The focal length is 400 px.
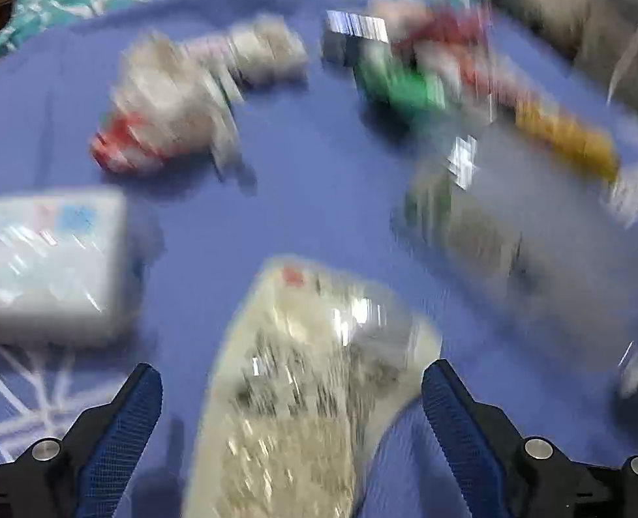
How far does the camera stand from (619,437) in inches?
5.40

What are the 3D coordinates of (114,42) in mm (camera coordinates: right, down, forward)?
(-218, -238, 347)

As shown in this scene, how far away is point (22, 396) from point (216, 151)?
5.97 inches

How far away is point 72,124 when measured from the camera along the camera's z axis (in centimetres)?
24.1

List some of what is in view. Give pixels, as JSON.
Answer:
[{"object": "flat clear wrapper", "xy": [299, 417]}]

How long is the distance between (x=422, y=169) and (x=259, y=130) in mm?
106

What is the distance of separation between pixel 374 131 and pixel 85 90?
0.243 meters

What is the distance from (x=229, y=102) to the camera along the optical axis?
26.4 centimetres

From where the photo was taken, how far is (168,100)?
17.5 cm

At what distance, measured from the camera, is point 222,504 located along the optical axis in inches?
4.40

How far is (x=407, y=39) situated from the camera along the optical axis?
8.98 inches

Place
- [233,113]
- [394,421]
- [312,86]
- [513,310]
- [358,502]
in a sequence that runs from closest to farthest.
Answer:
1. [358,502]
2. [394,421]
3. [513,310]
4. [233,113]
5. [312,86]

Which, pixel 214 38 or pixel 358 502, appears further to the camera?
pixel 214 38

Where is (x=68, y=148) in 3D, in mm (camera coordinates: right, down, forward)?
(-165, -75, 221)

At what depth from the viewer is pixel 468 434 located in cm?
8.3

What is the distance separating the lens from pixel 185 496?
11.2 cm

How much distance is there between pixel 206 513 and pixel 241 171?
0.172m

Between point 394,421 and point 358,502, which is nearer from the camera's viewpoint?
point 358,502
